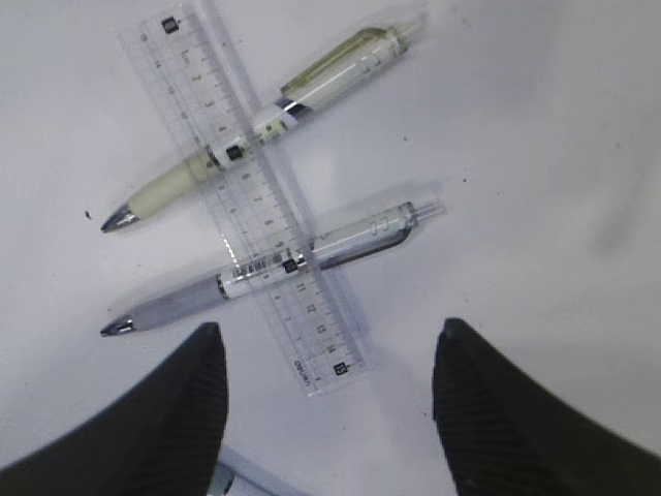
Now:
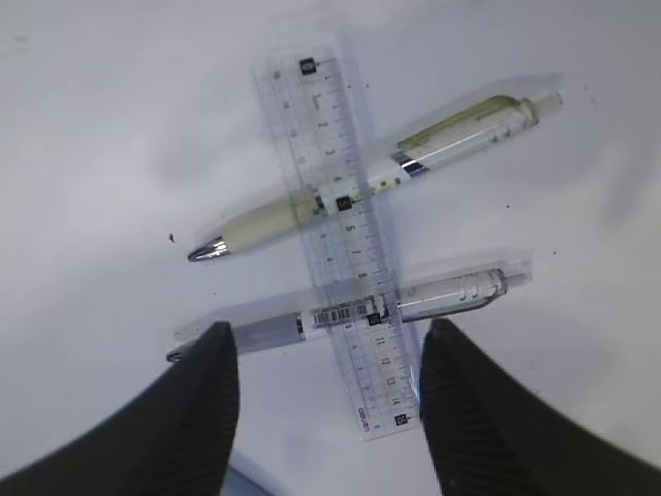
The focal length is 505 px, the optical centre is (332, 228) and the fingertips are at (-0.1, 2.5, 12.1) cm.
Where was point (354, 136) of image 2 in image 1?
[230, 85]
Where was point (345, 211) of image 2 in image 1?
[237, 161]
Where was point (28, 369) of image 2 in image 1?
out of view
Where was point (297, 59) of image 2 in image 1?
[159, 20]
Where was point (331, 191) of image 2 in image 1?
[219, 142]
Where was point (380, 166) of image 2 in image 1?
[265, 113]
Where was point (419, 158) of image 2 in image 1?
[300, 99]
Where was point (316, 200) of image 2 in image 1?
[208, 154]
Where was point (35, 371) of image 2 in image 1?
out of view
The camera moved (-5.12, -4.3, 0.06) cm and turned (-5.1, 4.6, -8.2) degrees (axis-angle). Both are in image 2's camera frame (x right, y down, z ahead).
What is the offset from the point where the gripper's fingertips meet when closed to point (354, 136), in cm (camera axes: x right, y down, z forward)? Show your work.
Match in image 1: (230, 85)
Lens distortion: small
Without the rotation = (230, 85) rotated by (5.1, -4.6, 8.2) degrees = (209, 15)
Parallax in x = 209 - 354 = -145 px
Pixels from centre = 209 - 332 = -123 px
Depth = (focal length * move right - pixels from centre * move ahead) / parallax = (505 * (-5.12) - (-123) * 0.06) / (-145) = (-2585.6 - (-7.38)) / (-145) = -2578.22 / (-145) = 17.8 cm
Right of the camera = (x - centre x) * depth / focal length = (354 - 332) * 17.8 / 505 = 0.8 cm
Down from the camera = (y - centre y) * depth / focal length = (136 - 228) * 17.8 / 505 = -3.2 cm
From the fingertips = (right, down, depth) - fingertips = (0.8, -3.2, 17.8) - (-0.1, 2.5, 12.1) = (0.9, -5.7, 5.7) cm
Would closing now pinch that exact spot? no
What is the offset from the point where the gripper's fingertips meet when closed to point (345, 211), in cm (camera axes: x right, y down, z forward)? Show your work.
Match in image 1: (237, 161)
Lens distortion: small
Without the rotation = (237, 161) rotated by (5.1, -4.6, 8.2) degrees = (207, 97)
Parallax in x = 207 - 345 = -138 px
Pixels from centre = 207 - 332 = -125 px
Depth = (focal length * move right - pixels from centre * move ahead) / parallax = (505 * (-5.12) - (-125) * 0.06) / (-138) = (-2585.6 - (-7.5)) / (-138) = -2578.1 / (-138) = 18.7 cm
Right of the camera = (x - centre x) * depth / focal length = (345 - 332) * 18.7 / 505 = 0.5 cm
Down from the camera = (y - centre y) * depth / focal length = (211 - 228) * 18.7 / 505 = -0.6 cm
From the fingertips = (right, down, depth) - fingertips = (0.5, -0.6, 18.7) - (-0.1, 2.5, 12.1) = (0.6, -3.1, 6.6) cm
Would closing now pinch that exact spot? no
